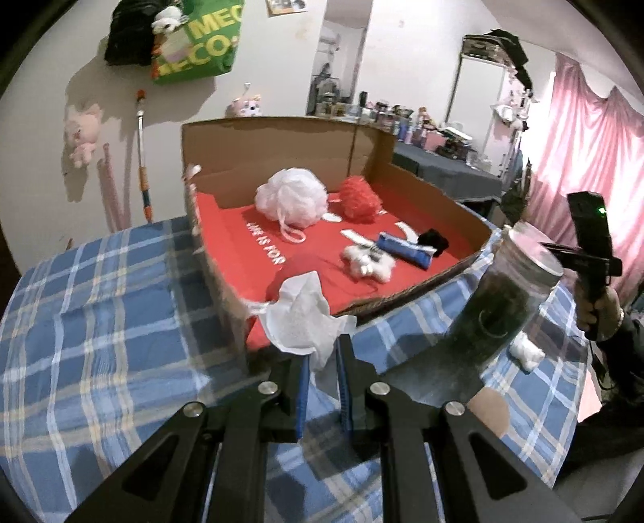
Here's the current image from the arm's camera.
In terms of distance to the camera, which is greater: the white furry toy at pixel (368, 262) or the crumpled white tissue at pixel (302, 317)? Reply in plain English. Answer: Farther: the white furry toy
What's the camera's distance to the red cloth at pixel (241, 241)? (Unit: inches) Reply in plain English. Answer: Close to 11.1 inches.
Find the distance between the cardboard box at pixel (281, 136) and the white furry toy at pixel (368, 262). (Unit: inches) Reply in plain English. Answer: I get 8.9 inches.
